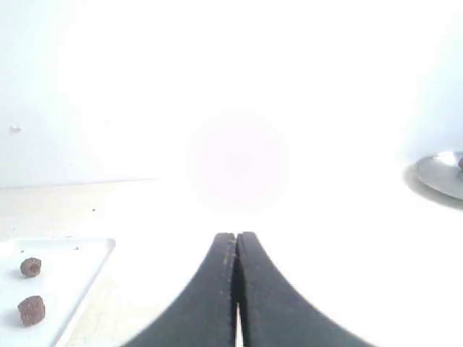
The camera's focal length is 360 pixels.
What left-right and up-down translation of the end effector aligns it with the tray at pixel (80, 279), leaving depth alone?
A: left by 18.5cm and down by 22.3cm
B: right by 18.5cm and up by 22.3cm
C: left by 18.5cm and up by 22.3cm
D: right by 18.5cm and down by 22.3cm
A: left by 18.5cm and down by 22.3cm
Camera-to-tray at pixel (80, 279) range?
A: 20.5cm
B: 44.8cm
B: 44.8cm
